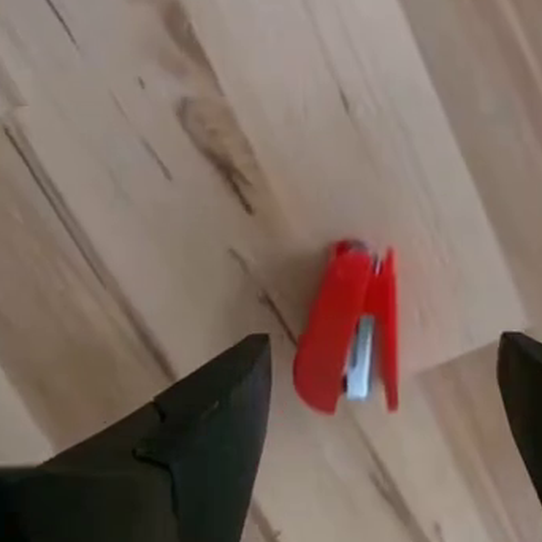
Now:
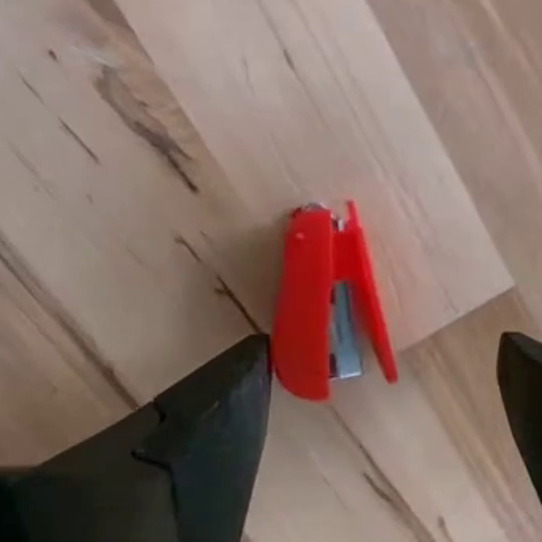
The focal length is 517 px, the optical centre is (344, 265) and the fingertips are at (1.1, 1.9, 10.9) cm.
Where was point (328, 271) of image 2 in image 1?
[360, 302]
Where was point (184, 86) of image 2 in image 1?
[250, 119]
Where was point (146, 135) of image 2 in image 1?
[214, 159]
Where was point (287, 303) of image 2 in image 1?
[317, 323]
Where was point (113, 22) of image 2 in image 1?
[194, 59]
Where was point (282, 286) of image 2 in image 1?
[316, 307]
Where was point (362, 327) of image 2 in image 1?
[380, 356]
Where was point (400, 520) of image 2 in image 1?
[399, 521]
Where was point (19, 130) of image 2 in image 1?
[108, 146]
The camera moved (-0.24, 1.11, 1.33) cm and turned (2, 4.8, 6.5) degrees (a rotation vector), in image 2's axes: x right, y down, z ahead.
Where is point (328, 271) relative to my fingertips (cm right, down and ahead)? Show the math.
In image 1: (360, 302)
Lens distortion: small
With the camera's turn undone = (360, 302) rotated by (-2, -4.8, -6.5) degrees = (322, 321)
Disparity in y = 321 - 271 = 50 px
Pixels from centre = 321 - 265 = 56 px
Depth = (focal length * move down - pixels from centre * move ahead) / disparity = (517 * 1.11 - 56 * 1.33) / 50 = (573.87 - 74.48) / 50 = 499.39 / 50 = 10.0 cm
Right of the camera = (x - centre x) * depth / focal length = (328 - 344) * 10.0 / 517 = -0.3 cm
Down from the camera = (y - centre y) * depth / focal length = (271 - 265) * 10.0 / 517 = 0.1 cm
From the fingertips = (right, down, depth) - fingertips = (-0.3, 0.1, 10.0) - (1.1, 1.9, 10.9) = (-1.4, -1.8, -0.9) cm
Between the fingers? no
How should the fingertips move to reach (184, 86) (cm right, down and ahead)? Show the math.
In image 1: (250, 119)
Lens distortion: small
With the camera's turn undone = (250, 119) rotated by (-2, -4.8, -6.5) degrees = (190, 150)
Disparity in y = 150 - 86 = 64 px
Pixels from centre = 150 - 265 = -115 px
Depth = (focal length * move down - pixels from centre * move ahead) / disparity = (517 * 1.11 - (-115) * 1.33) / 64 = (573.87 - (-152.95)) / 64 = 726.82 / 64 = 11.4 cm
Right of the camera = (x - centre x) * depth / focal length = (184 - 344) * 11.4 / 517 = -3.5 cm
Down from the camera = (y - centre y) * depth / focal length = (86 - 265) * 11.4 / 517 = -3.9 cm
From the fingertips = (right, down, depth) - fingertips = (-3.5, -3.9, 11.4) - (1.1, 1.9, 10.9) = (-4.6, -5.8, 0.5) cm
Between the fingers? no
